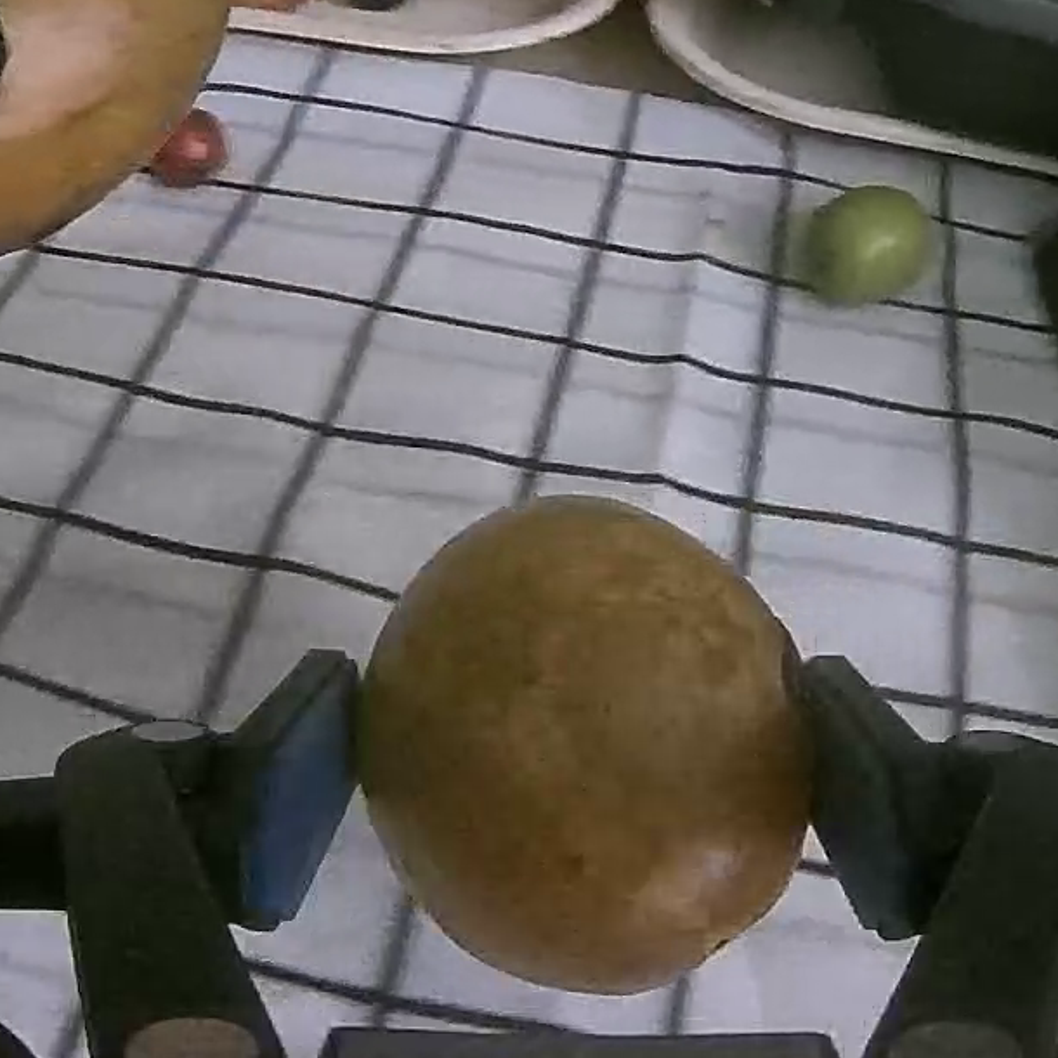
**Question:** Any idea how wide the round brown fruit @ (x=580, y=737) is in cm? Roughly is fine.
**Answer:** 5 centimeters

**Question:** What width must the gripper clear to close on the green fruit @ (x=869, y=245) in cm? Roughly is fine.
**Answer:** 3 centimeters

**Question:** For the green fruit @ (x=869, y=245) and the round brown fruit @ (x=580, y=737), whose distance to the camera is larger?
**Answer:** the green fruit

**Question:** Measure how far the round brown fruit @ (x=580, y=737) and the green fruit @ (x=869, y=245) are from each other. I need it in cm. Roughly is fine.
**Answer:** 21 centimeters

